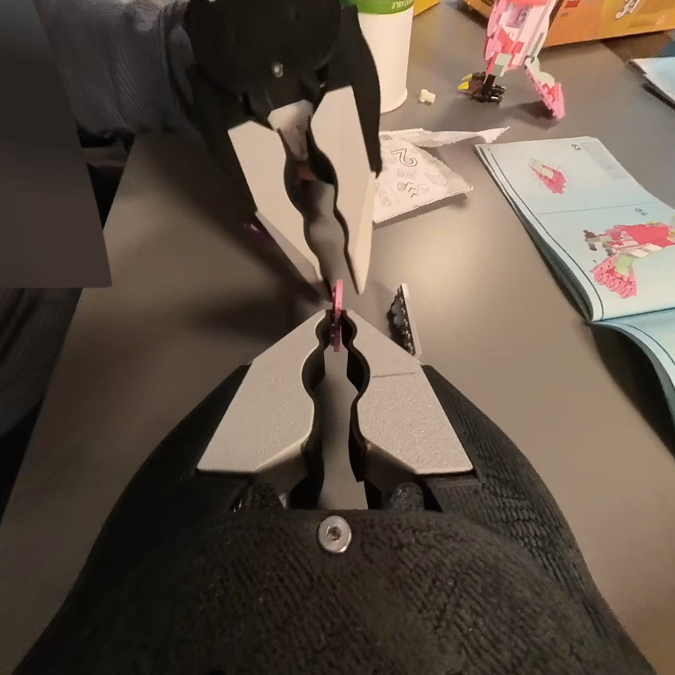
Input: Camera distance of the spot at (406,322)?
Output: 16.9cm from the camera.
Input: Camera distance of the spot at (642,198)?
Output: 24.2cm from the camera.
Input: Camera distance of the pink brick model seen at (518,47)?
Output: 27.1cm from the camera.
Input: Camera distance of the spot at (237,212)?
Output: 22.4cm from the camera.
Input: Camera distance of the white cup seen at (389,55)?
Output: 26.1cm from the camera.
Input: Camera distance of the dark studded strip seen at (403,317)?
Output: 17.5cm from the camera.
